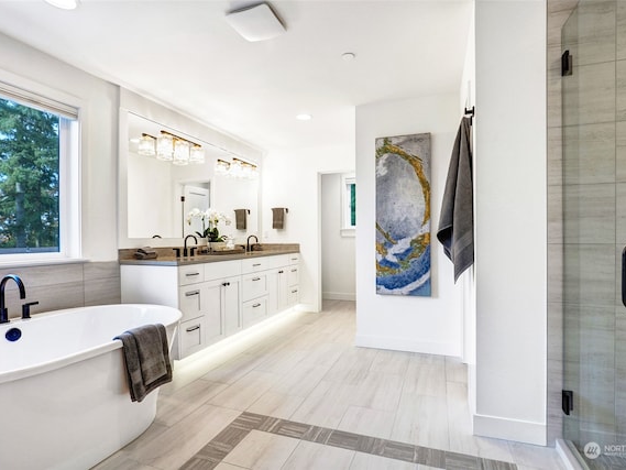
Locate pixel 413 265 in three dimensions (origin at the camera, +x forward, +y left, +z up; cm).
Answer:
(312, -94, -29)

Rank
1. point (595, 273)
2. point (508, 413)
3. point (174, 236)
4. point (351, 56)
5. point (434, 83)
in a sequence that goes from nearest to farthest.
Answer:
point (595, 273) → point (508, 413) → point (351, 56) → point (434, 83) → point (174, 236)

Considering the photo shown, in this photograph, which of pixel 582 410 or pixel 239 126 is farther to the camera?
pixel 239 126

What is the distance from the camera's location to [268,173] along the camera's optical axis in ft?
16.8

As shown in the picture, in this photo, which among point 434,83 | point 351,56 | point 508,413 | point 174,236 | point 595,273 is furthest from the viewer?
point 174,236

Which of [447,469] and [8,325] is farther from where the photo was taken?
[8,325]

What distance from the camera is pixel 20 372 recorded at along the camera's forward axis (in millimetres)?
1316

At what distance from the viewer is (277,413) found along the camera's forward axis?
6.79 ft

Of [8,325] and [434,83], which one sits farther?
[434,83]

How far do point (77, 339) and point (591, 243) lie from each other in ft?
10.1

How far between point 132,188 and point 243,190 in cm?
180

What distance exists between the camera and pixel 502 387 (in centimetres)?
177

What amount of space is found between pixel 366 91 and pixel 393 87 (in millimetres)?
236

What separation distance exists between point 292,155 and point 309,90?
78.8 inches

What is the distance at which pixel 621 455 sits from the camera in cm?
129

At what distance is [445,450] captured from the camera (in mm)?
1698

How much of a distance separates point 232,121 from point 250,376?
2.74 metres

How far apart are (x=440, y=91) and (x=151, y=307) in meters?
3.04

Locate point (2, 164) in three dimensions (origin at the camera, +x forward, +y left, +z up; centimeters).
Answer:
(225, 210, 48)

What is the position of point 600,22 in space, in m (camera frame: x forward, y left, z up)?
(1.40, -1.21, 0.89)

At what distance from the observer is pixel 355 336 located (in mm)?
3415

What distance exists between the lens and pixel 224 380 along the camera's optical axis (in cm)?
257

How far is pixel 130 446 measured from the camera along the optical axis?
5.75 ft
